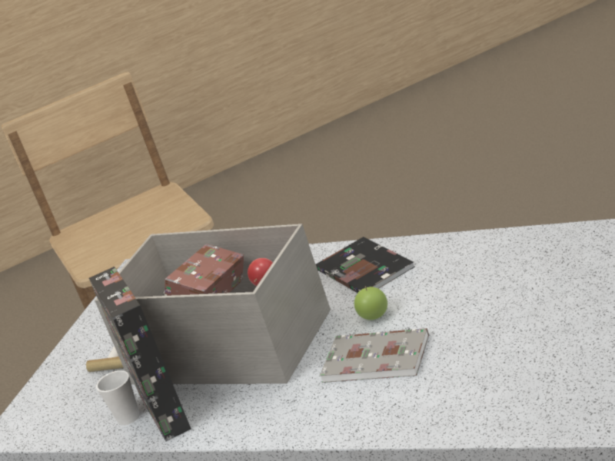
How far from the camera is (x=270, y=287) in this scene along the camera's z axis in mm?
2482

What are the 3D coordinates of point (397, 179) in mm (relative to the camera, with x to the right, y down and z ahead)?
(334, -189, 4623)

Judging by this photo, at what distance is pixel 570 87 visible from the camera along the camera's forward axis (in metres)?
4.891

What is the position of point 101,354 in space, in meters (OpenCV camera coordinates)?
(-0.467, 0.282, 2.840)

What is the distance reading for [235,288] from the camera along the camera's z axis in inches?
109.53

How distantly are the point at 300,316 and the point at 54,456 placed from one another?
1.894 ft

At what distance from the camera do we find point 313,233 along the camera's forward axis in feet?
14.563

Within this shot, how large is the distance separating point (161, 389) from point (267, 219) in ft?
7.394

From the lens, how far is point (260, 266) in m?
2.583

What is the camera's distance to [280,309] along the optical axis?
2.518m

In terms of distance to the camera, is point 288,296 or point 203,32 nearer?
point 288,296

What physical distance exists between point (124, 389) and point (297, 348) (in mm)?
359

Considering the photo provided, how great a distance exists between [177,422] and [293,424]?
0.783ft

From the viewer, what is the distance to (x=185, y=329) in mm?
2543

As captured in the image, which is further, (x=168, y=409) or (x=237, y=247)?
(x=237, y=247)

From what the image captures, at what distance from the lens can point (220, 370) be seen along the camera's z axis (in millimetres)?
2571
